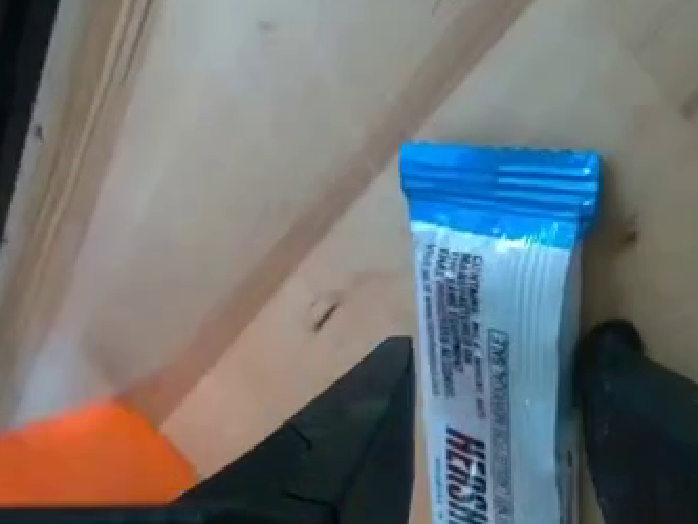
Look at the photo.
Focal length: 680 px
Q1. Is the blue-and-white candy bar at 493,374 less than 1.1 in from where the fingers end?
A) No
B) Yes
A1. B)

